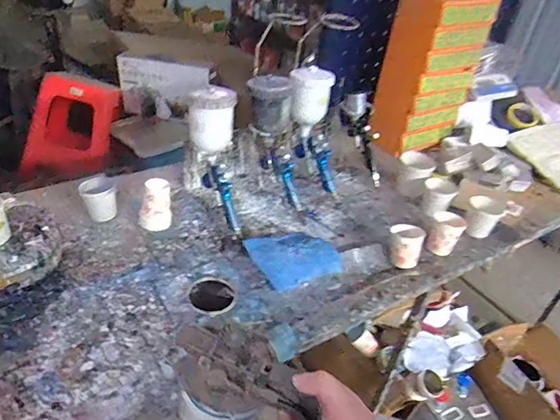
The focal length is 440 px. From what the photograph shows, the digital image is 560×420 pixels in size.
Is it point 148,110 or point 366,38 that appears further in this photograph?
point 148,110

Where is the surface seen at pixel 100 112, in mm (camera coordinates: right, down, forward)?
(-676, -365, 1610)

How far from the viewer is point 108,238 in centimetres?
90.0

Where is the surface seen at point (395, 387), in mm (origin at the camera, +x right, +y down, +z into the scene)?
(295, 457, 1145)

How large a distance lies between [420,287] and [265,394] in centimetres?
51.9

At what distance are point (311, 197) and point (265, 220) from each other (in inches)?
5.99

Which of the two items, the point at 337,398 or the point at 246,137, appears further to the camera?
the point at 246,137

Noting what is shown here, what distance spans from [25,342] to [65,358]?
79 mm

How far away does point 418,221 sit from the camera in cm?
104.0

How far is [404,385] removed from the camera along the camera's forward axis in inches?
44.47

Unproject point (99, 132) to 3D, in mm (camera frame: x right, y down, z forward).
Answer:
(-694, -295, 1639)

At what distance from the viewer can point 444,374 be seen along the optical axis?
115.2cm

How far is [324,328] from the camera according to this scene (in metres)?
0.796

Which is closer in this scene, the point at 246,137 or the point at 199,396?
the point at 199,396

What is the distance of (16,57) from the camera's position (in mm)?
1785

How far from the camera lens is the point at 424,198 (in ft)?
3.458

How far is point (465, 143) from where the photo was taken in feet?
4.155

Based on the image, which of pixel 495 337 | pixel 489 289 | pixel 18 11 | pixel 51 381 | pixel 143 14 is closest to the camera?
pixel 51 381

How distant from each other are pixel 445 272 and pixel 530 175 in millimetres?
450

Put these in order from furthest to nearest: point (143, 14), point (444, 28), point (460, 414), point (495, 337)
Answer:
point (143, 14) > point (495, 337) > point (460, 414) > point (444, 28)

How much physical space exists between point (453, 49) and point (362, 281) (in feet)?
2.054

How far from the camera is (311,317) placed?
0.799m

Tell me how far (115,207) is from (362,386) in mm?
807
